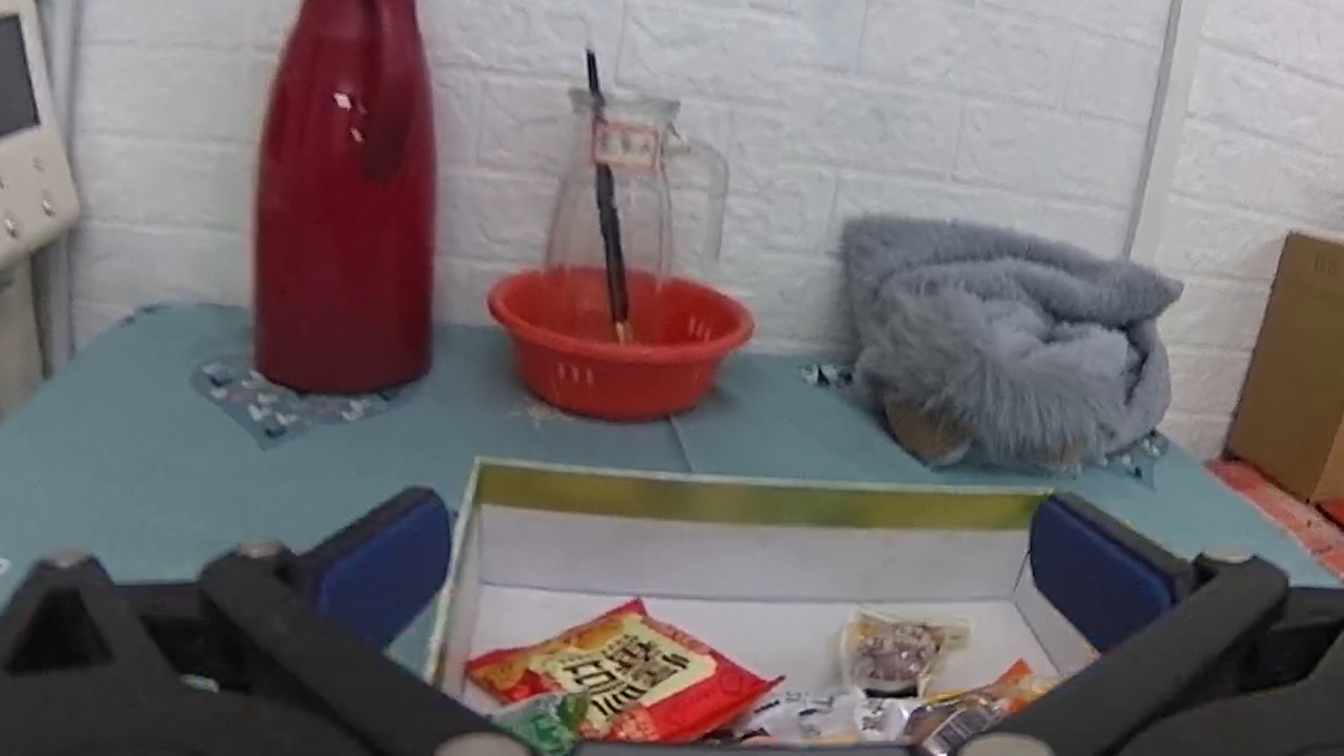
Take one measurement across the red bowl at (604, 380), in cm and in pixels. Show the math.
Actual size ≈ 14.4 cm
Edge pixels: (512, 342), (730, 352)
Size in the image = √((730 − 512)² + (352 − 342)²) = 218 px
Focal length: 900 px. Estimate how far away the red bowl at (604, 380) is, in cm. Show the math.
Depth = focal length × actual size / size in the image = 900 × 14.4 / 218 = 59.4 cm
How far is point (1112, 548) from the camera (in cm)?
11.3
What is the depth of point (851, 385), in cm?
71.2
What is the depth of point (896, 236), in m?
0.708
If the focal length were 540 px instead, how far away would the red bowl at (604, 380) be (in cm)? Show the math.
Depth = focal length × actual size / size in the image = 540 × 14.4 / 218 = 35.7 cm
